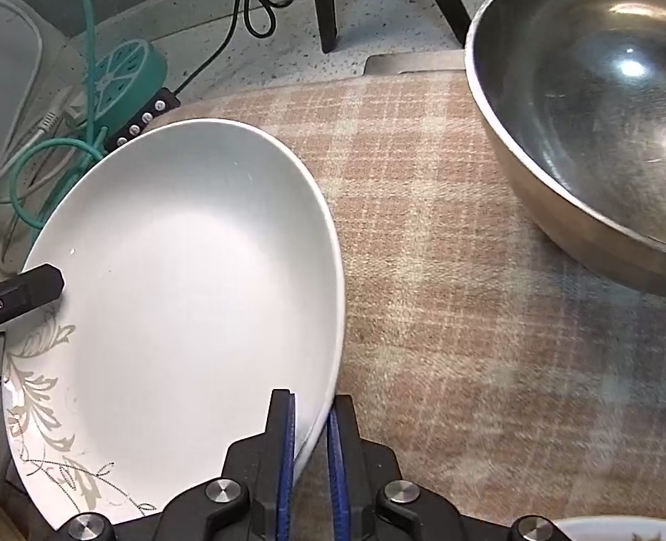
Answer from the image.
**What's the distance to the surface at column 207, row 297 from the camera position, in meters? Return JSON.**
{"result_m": 0.171}

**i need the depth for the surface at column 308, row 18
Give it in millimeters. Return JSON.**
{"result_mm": 331}

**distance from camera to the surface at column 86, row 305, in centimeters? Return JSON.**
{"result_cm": 19.4}

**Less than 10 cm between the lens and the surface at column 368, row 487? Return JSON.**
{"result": true}

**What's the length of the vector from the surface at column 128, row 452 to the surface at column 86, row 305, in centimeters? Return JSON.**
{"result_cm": 7.8}

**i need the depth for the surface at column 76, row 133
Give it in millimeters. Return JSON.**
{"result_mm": 351}

